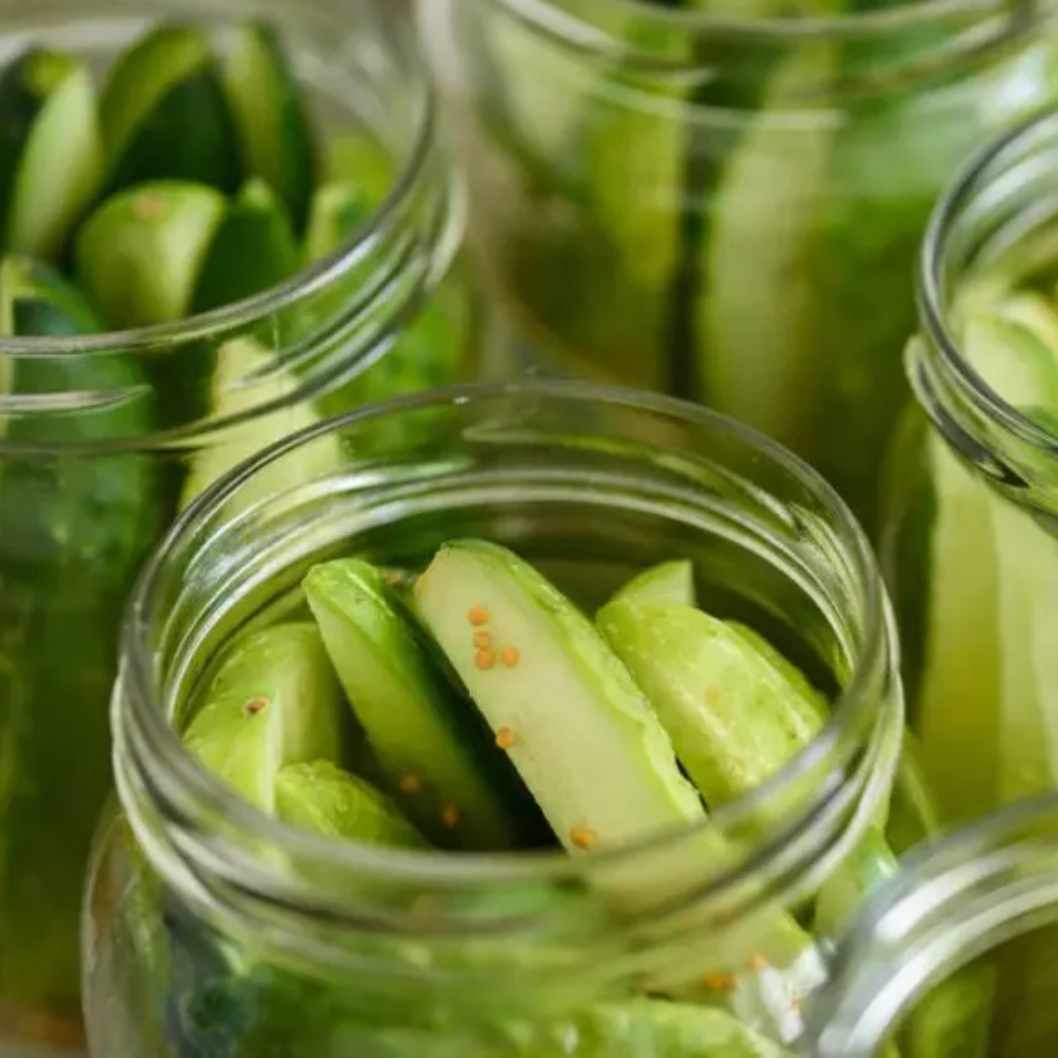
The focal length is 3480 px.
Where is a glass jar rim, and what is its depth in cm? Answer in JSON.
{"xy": [485, 867], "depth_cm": 33.6}
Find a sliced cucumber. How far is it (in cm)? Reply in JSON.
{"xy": [768, 260], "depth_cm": 45.9}
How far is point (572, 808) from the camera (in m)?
0.36
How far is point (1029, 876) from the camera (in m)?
0.38
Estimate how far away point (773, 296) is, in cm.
46.1
